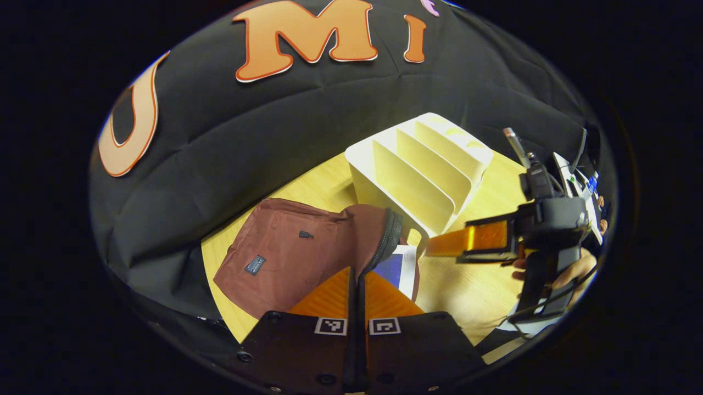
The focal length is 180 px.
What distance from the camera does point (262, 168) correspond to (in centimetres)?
43.3

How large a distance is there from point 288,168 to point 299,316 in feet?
1.649

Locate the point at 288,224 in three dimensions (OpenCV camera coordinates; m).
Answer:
(-0.141, 0.059, 0.376)

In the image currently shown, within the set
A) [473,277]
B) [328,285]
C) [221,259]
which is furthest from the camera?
[221,259]

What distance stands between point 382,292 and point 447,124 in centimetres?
57.1

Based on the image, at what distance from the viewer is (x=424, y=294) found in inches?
12.01

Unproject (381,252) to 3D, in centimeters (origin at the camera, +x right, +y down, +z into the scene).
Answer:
(2.6, 4.9, 14.1)

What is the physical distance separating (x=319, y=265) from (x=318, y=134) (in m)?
0.407

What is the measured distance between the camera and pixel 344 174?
1.921 feet

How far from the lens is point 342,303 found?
0.285 feet

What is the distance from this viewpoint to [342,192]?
21.19 inches

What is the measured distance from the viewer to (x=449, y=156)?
0.424 m

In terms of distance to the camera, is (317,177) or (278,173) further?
(317,177)

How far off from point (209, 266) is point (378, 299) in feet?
1.983

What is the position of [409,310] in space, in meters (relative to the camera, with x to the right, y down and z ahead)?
(0.032, 0.069, 0.075)

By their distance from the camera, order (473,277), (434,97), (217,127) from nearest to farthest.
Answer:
(217,127) → (473,277) → (434,97)

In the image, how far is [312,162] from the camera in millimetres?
553

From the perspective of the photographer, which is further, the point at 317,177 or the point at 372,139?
the point at 317,177

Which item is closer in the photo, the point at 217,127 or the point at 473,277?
the point at 217,127

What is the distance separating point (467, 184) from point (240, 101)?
539 millimetres

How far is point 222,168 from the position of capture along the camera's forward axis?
1.107 ft

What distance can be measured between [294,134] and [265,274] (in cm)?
39.9

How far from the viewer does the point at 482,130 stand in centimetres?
86.9
